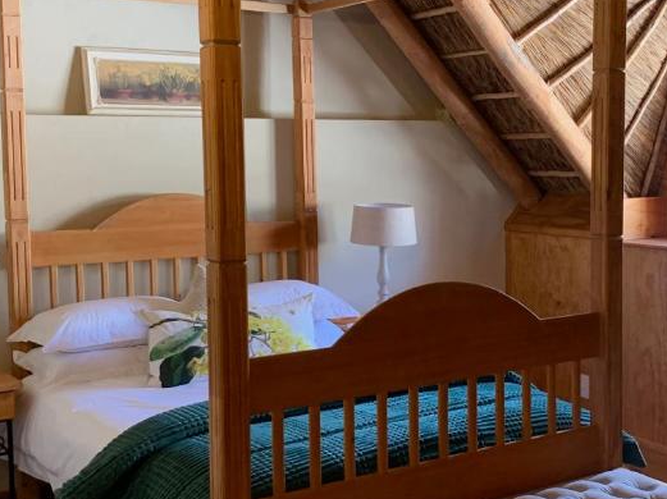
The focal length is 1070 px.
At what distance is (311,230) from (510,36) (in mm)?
1260

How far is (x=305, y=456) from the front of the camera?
9.97 ft

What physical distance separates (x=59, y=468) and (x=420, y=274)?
2.34 meters

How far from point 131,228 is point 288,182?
860 millimetres

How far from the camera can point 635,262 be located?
4.90 metres

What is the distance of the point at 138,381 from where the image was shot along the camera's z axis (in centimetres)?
400

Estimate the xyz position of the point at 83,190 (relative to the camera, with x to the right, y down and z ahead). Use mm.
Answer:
(-1014, -243, 4490)

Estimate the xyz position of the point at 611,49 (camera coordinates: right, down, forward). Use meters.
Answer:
(0.81, -0.59, 3.09)

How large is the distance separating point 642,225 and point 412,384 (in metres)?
2.56

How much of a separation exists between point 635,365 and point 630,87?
1295mm

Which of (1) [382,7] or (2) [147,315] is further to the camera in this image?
(1) [382,7]

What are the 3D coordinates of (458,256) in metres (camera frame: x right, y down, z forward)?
(0.66, 0.04, 5.55)

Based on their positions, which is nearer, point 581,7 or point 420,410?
point 420,410

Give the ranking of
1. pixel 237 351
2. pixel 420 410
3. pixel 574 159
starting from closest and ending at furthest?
pixel 237 351 < pixel 420 410 < pixel 574 159

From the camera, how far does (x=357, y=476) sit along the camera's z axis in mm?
2996

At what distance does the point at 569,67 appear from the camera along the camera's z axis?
186 inches

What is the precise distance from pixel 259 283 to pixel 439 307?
187 centimetres

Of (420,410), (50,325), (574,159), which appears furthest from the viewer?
(574,159)

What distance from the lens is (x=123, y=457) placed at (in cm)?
320

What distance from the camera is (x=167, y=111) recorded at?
470cm

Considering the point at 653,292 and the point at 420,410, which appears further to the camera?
the point at 653,292

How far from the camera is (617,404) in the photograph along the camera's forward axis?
328 cm

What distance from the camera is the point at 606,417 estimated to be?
328 centimetres
